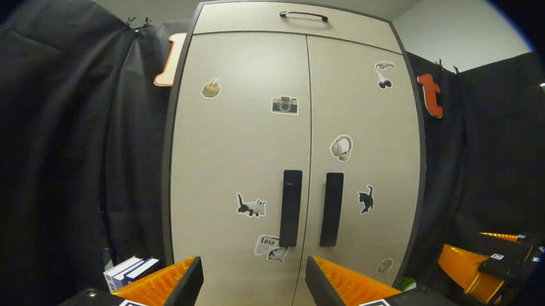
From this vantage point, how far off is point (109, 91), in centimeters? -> Around 58cm.
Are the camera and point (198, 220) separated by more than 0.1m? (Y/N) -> Y.
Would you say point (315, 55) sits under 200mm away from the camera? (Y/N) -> N.
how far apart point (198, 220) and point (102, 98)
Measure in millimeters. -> Around 658mm.
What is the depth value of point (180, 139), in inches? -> Around 13in.
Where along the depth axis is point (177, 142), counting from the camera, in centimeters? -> Around 33cm.
